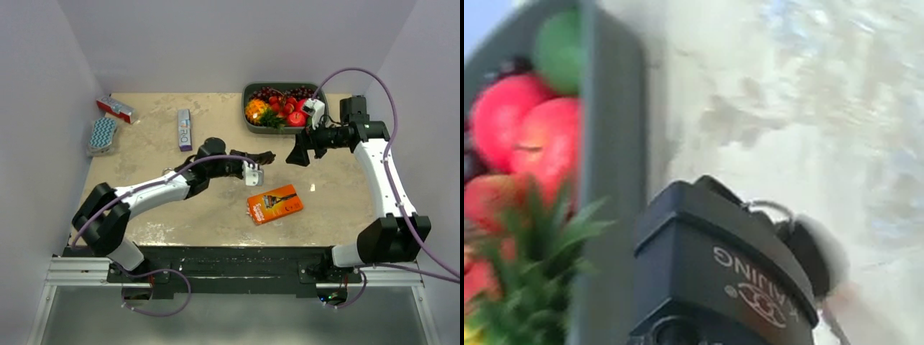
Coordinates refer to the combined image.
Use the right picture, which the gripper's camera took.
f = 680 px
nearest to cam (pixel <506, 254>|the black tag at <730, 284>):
black tag at <730, 284>
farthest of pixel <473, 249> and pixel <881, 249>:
pixel <473, 249>
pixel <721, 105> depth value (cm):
43.6
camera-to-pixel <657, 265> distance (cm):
16.2
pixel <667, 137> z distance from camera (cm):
46.9
